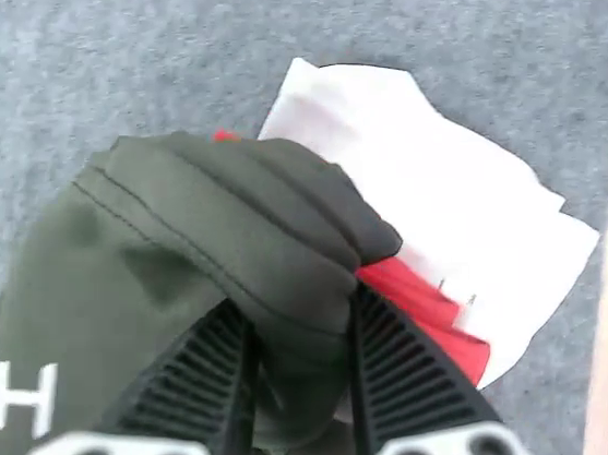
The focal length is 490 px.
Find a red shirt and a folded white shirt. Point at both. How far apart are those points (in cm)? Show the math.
Red shirt: at (421, 307), depth ≈ 19.6 cm
Folded white shirt: at (455, 207), depth ≈ 21.7 cm
Difference across the image ≈ 4.4 cm
Depth difference = 21.7 - 19.6 = 2.1 cm
Total distance = √(difference across the image² + depth difference²) = √(4.4² + 2.1²) = 4.9 cm
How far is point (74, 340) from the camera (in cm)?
13.8
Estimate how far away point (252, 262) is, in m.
0.113
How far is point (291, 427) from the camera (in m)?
0.130
